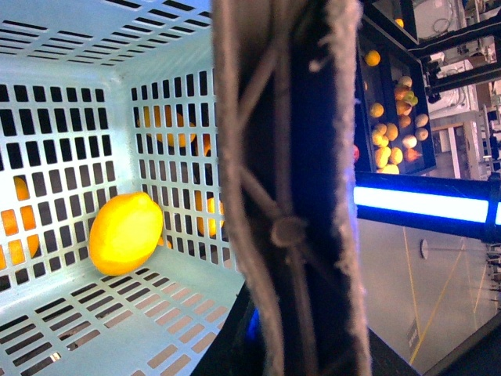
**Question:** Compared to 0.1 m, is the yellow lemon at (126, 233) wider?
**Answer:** No

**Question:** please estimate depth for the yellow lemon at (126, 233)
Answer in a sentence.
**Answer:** In camera coordinates, the yellow lemon at (126, 233) has a depth of 29.7 cm.

